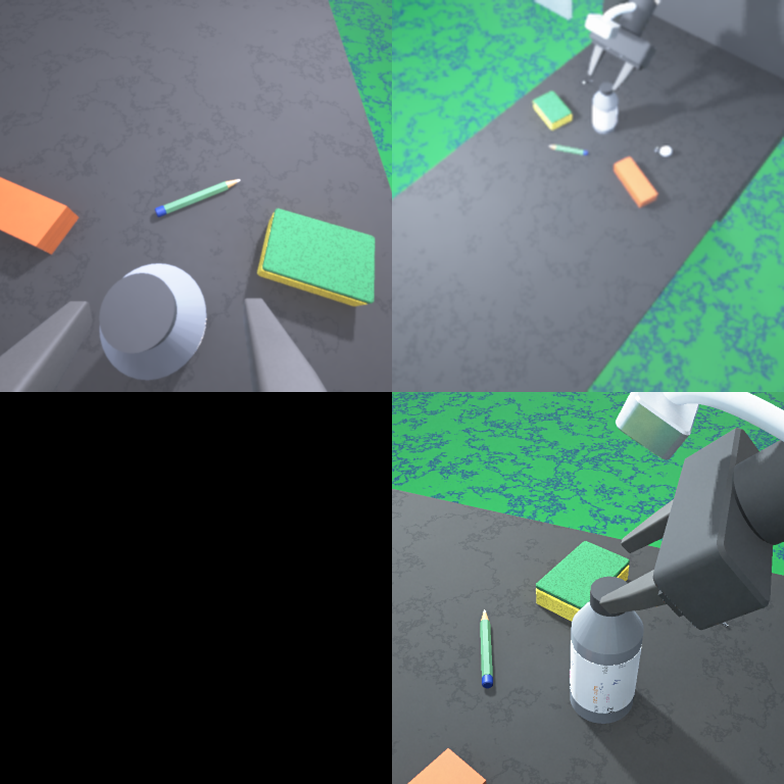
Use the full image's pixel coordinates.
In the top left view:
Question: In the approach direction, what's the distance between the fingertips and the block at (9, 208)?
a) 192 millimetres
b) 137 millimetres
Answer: b

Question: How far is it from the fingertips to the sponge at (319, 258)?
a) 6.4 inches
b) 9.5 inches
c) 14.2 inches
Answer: a

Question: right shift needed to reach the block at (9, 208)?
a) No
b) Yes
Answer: a

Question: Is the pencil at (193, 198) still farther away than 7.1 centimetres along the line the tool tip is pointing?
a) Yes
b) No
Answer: a

